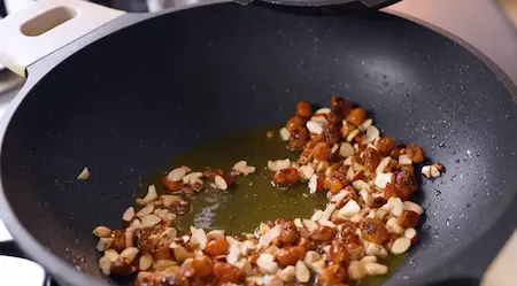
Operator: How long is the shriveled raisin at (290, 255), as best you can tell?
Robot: 1.6 cm
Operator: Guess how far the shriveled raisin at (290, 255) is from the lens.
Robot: 56.4 cm
